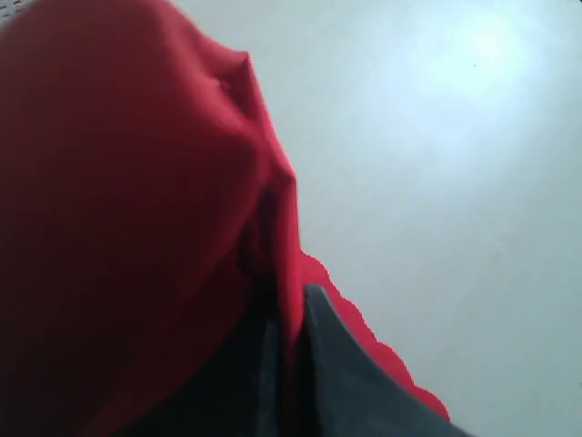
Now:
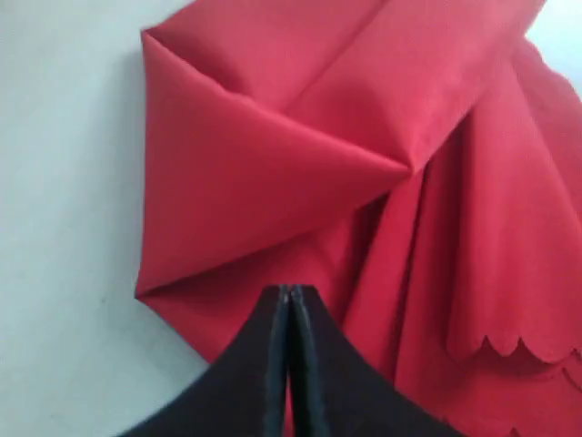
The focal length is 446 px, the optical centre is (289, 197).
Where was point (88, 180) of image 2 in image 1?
out of view
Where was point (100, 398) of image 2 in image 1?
out of view
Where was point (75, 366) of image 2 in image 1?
out of view
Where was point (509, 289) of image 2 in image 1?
out of view
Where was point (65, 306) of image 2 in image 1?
out of view
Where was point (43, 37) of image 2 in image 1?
out of view
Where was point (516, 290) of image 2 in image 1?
out of view
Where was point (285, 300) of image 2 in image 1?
on the gripper
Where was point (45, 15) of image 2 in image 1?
out of view
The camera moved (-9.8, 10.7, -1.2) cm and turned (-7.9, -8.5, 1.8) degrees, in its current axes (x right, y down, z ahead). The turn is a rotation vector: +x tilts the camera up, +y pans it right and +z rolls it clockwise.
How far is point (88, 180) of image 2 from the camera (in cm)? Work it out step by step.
Match in image 1: out of view, so can't triangulate
Depth by eye ≈ 26.6 cm
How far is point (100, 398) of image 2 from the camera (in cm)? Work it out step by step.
Match in image 1: out of view, so can't triangulate
Depth by eye ≈ 24.3 cm
